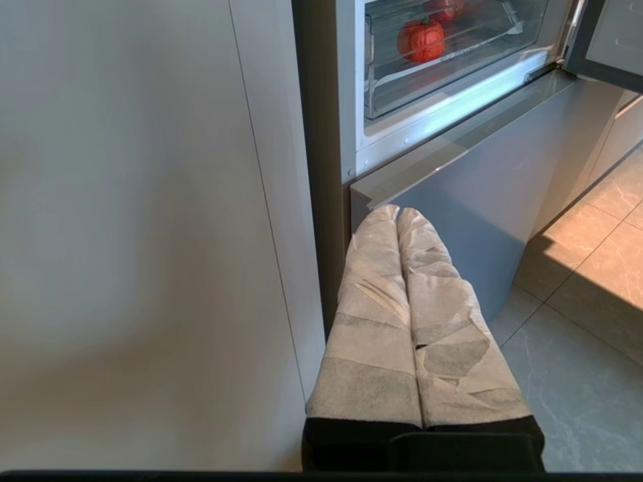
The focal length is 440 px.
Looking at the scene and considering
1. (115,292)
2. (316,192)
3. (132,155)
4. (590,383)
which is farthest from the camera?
(590,383)

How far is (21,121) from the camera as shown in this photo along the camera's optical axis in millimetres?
325

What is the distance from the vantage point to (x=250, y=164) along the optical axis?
47.6 cm

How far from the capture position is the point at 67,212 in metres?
0.378

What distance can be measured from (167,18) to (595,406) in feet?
4.241

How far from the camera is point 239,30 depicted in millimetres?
390

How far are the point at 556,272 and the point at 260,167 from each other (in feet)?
4.295

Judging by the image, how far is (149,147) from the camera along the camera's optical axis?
393 millimetres

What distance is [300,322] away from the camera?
2.371 ft

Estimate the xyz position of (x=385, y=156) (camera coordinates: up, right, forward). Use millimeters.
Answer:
(119, 90, 612)

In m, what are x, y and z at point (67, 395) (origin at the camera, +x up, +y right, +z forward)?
(-0.162, -0.263, 0.473)

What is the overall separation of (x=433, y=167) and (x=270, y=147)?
24.4cm

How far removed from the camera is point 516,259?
113.5 centimetres

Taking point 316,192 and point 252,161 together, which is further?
point 316,192

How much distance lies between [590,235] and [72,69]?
170.3 cm

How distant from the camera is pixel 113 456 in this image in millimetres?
571

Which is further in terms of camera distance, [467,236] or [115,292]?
[467,236]

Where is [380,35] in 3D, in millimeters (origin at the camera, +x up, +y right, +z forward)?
(279, 81, 591)

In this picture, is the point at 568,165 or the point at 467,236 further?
the point at 568,165

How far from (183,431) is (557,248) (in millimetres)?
1392

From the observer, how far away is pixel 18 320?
398mm

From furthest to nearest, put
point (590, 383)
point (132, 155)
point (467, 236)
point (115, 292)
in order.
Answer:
point (590, 383) > point (467, 236) > point (115, 292) > point (132, 155)

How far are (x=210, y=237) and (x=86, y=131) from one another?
172 mm
